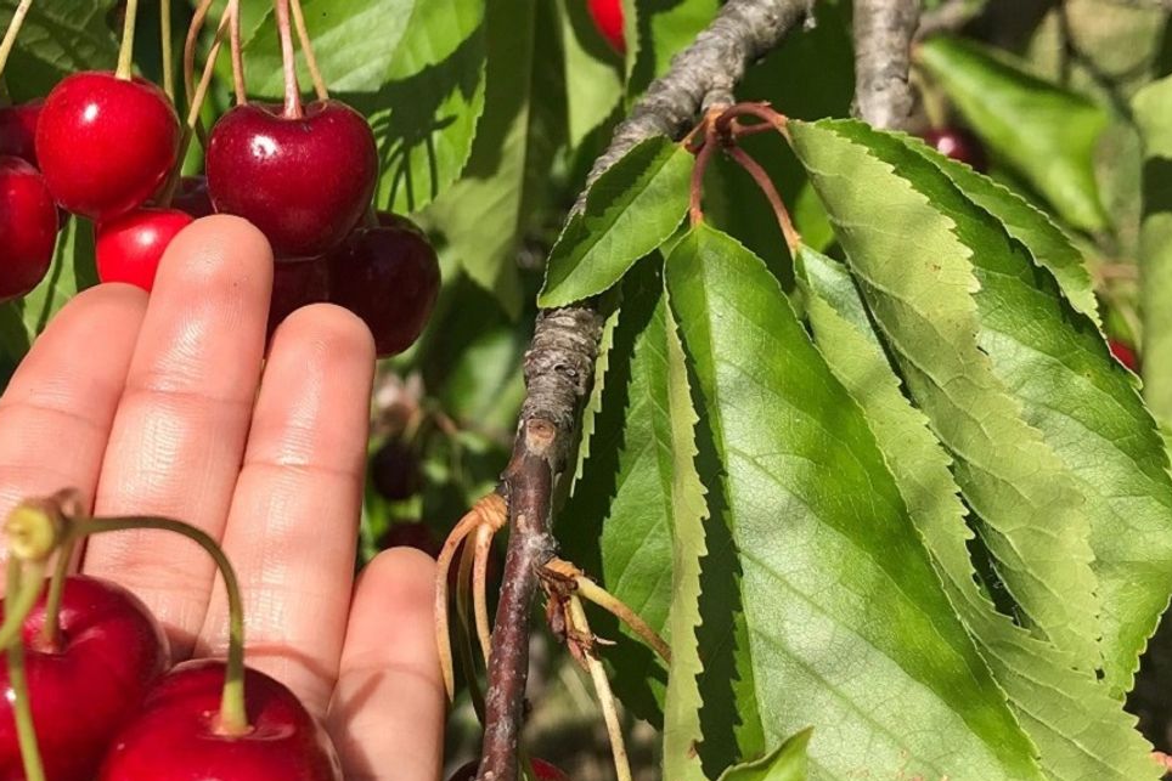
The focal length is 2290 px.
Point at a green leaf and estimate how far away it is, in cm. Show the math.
Pixel: (964, 357)
Opposite edges: (861, 126), (1097, 666)
Size in the image = √((1097 - 861)² + (666 - 126)²) = 589 px
Physical size ≈ 9.4 cm
Depth = focal length · physical size / size in the image = 2290 · 9.4 / 589 = 36.5 cm
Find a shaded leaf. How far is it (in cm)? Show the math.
Pixel: (1025, 123)
Opposite edges: (933, 37), (1106, 220)
Size in the image = √((1106 - 933)² + (220 - 37)²) = 252 px
Physical size ≈ 6.3 cm
Depth = focal length · physical size / size in the image = 2290 · 6.3 / 252 = 57.2 cm
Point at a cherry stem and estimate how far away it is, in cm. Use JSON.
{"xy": [615, 740], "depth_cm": 35.0}
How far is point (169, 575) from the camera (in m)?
0.439
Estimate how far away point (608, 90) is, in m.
0.543
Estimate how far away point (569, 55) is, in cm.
54.6
